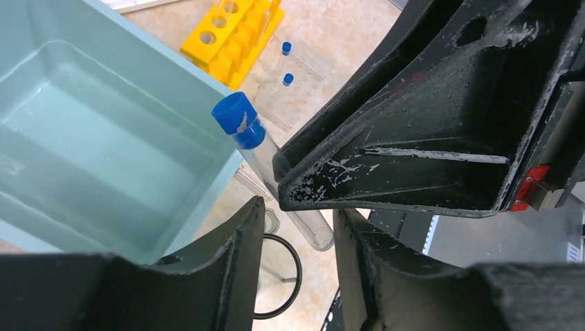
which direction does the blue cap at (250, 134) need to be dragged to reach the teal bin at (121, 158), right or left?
left

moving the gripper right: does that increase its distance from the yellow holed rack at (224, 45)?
yes

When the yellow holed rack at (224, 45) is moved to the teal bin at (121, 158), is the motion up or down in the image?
down

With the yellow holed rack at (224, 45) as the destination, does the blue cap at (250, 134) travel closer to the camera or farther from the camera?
farther

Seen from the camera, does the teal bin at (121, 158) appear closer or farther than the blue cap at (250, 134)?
farther

